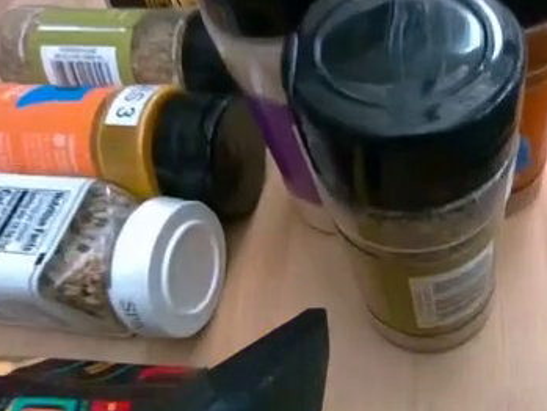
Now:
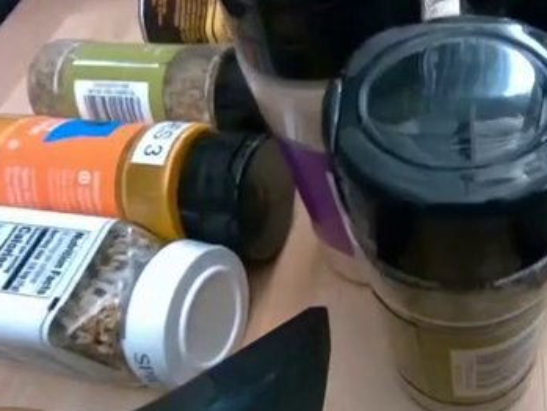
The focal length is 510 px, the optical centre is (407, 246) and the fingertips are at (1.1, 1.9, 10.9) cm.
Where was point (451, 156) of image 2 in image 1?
[397, 95]
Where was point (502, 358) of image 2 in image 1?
[457, 286]
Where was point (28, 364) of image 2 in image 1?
[18, 320]
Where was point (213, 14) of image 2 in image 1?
out of view
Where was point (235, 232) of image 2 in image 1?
[210, 188]
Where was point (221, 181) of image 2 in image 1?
[194, 139]
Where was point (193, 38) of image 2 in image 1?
[157, 3]
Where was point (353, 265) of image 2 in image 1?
[322, 216]
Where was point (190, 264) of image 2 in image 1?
[167, 219]
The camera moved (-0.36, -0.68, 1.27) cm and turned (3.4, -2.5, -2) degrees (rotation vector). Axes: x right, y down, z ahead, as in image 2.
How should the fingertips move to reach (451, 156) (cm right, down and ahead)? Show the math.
Same point in image 1: (397, 95)
Lens distortion: small
Without the rotation = (397, 95) rotated by (-3.4, 2.5, 2) degrees = (424, 127)
Disparity in y = 127 - 156 = -29 px
Pixels from centre = 127 - 246 = -119 px
Depth = (focal length * move down - pixels from centre * move ahead) / disparity = (510 * (-0.68) - (-119) * 1.27) / (-29) = (-346.8 - (-151.13)) / (-29) = -195.67 / (-29) = 6.7 cm
Right of the camera = (x - centre x) * depth / focal length = (451 - 407) * 6.7 / 510 = 0.6 cm
Down from the camera = (y - centre y) * depth / focal length = (156 - 246) * 6.7 / 510 = -1.2 cm
From the fingertips = (right, down, depth) - fingertips = (0.6, -1.2, 6.7) - (1.1, 1.9, 10.9) = (-0.5, -3.1, -4.2) cm
Would closing now pinch that exact spot? no
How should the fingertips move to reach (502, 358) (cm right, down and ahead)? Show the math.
Same point in image 1: (457, 286)
Lens distortion: small
Without the rotation = (457, 286) rotated by (-3.4, 2.5, 2) degrees = (478, 319)
Disparity in y = 319 - 358 = -39 px
Pixels from centre = 319 - 246 = 73 px
Depth = (focal length * move down - pixels from centre * move ahead) / disparity = (510 * (-0.68) - 73 * 1.27) / (-39) = (-346.8 - 92.71) / (-39) = -439.51 / (-39) = 11.3 cm
Right of the camera = (x - centre x) * depth / focal length = (502 - 407) * 11.3 / 510 = 2.1 cm
Down from the camera = (y - centre y) * depth / focal length = (358 - 246) * 11.3 / 510 = 2.5 cm
From the fingertips = (right, down, depth) - fingertips = (2.1, 2.5, 11.3) - (1.1, 1.9, 10.9) = (1.0, 0.6, 0.4) cm
Would closing now pinch that exact spot? yes
